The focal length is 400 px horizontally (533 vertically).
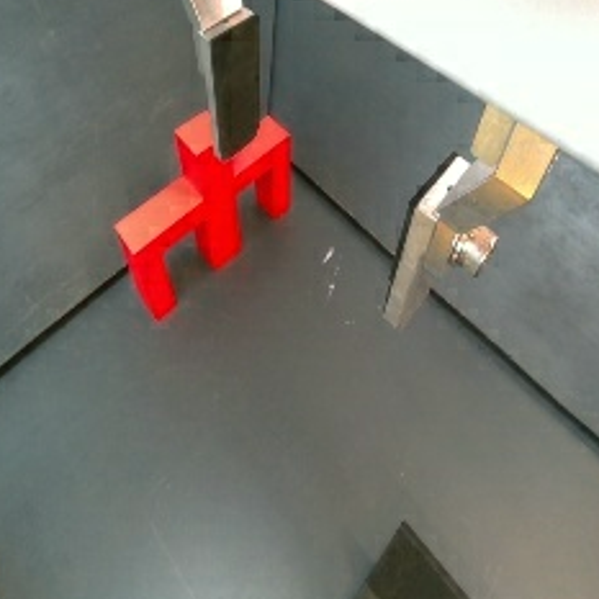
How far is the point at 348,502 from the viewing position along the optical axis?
281 mm

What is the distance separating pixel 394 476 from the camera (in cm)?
28.9

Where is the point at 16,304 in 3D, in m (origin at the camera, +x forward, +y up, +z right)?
(0.312, -0.003, -0.227)

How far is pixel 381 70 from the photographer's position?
1.240 feet

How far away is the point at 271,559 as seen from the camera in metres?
0.26

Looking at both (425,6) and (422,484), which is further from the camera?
(422,484)

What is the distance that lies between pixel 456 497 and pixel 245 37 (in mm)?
260

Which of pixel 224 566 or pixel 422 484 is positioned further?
pixel 422 484

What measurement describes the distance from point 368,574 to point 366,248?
21.1 centimetres

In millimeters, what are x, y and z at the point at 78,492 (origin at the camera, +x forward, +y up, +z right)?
(277, -102, -155)

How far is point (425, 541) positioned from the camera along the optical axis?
0.889 ft

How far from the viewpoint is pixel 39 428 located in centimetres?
29.7

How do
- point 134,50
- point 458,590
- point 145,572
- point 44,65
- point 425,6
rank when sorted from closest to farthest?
point 425,6
point 458,590
point 145,572
point 44,65
point 134,50

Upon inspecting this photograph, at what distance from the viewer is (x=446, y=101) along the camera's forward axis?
1.141ft

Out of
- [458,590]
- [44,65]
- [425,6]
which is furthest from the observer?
[44,65]

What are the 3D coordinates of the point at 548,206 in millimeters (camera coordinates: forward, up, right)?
(309, 53, 189)

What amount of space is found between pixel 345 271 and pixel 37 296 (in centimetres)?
26.3

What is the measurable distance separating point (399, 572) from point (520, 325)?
0.18 m

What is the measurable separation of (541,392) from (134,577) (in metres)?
0.31

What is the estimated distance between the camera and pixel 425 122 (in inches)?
14.06

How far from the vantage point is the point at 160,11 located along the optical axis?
36.7cm

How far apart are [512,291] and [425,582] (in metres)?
0.18

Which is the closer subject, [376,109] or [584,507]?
[584,507]
